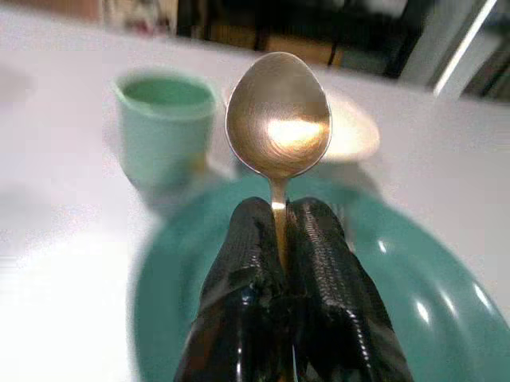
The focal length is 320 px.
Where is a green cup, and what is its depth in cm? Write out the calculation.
Position in the image: (153, 154)
Edges: (121, 132), (211, 125)
Size in pixels = sqrt((211 - 121)^2 + (132 - 125)^2) = 90 px
Physical size: about 7.1 cm
Distance = focal length * physical size / size in pixels = 320 * 7.1 / 90 = 25.2 cm
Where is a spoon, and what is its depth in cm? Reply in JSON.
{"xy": [279, 114], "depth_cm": 12.5}
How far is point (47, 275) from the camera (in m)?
0.20
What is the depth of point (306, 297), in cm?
6.3
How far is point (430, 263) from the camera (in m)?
0.24
